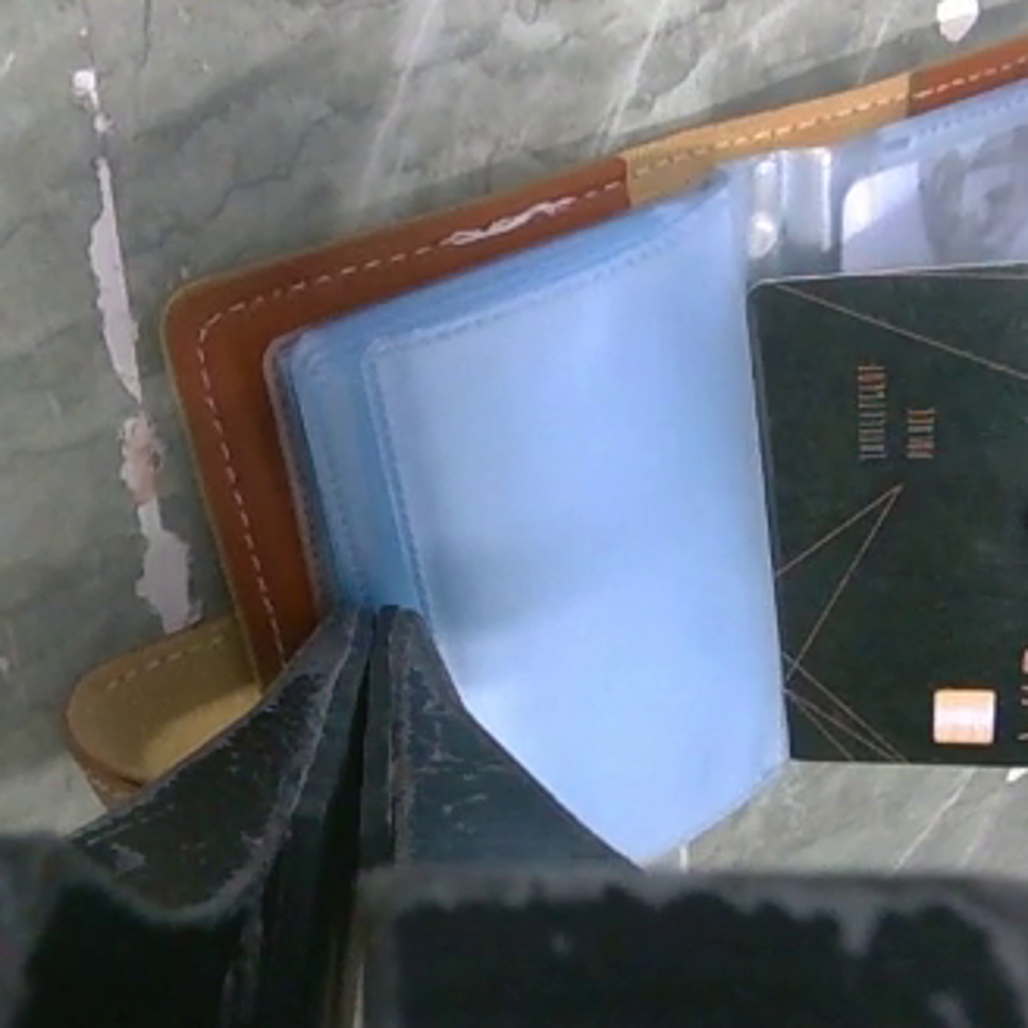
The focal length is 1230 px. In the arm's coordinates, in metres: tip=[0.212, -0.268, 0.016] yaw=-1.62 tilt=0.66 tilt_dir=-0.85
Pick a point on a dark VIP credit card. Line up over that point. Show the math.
Dark VIP credit card: pixel (960, 515)
Going straight down, the gripper lands at: (391, 600)
Error right in the image ≈ 0.074 m
Error up in the image ≈ 0.005 m
Image right, in the arm's axes = (cos(yaw), sin(yaw)) = (cos(-1.62), sin(-1.62)) = (-0.049, -0.999)
Image up, in the arm's axes = (-sin(yaw), cos(yaw)) = (0.999, -0.049)
Move = error right × image right + error up × image up = 0.074 × (-0.049, -0.999) + 0.005 × (0.999, -0.049) = (0.001, -0.074) m
Target = tip + move = (0.212, -0.268) + (0.001, -0.074) = (0.213, -0.342) m
Distance to move = √(0.001² + (-0.074)²) = 0.074 m
Lined up already (within 0.02 m)? 0.074 ≥ 0.02, so no
